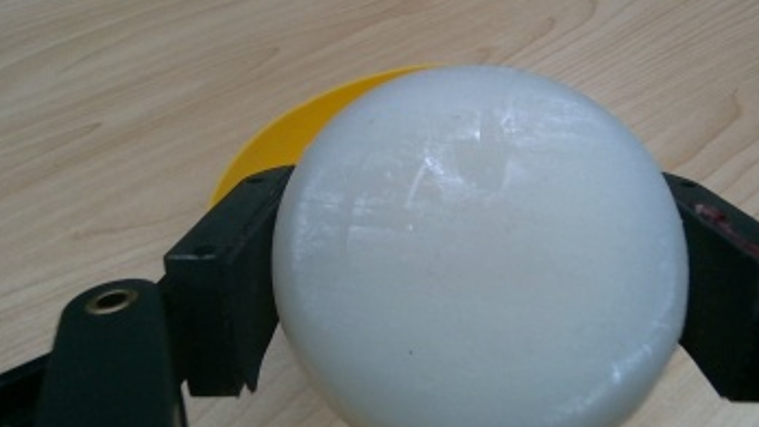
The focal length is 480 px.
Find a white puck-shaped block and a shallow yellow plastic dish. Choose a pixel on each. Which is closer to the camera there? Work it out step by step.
White puck-shaped block: pixel (478, 264), depth ≈ 6.8 cm
Shallow yellow plastic dish: pixel (280, 142), depth ≈ 18.1 cm
Compare the depths: 6.8 < 18.1
Closer to the camera: white puck-shaped block
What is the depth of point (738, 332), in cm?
7.0
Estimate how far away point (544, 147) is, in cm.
7.4
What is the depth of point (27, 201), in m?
0.216
